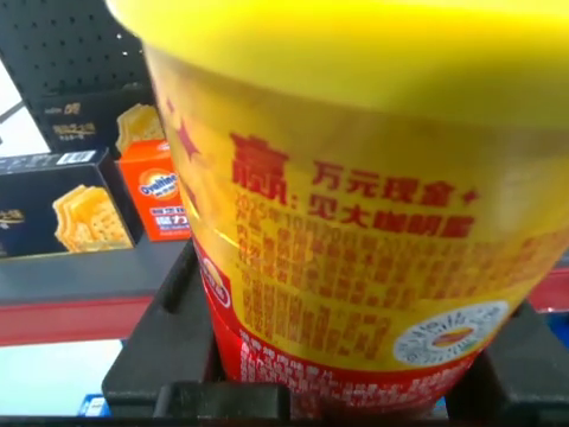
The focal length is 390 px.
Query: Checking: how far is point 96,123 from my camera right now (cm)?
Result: 51.8 centimeters
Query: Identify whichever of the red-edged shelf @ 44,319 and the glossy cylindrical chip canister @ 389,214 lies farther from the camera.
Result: the red-edged shelf
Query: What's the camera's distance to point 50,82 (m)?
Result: 0.525 meters
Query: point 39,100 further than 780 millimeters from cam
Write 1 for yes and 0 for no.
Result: 0
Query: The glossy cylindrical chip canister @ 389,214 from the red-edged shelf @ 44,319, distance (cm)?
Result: 40.9 centimeters
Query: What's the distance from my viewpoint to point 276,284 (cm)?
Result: 5.6 centimeters
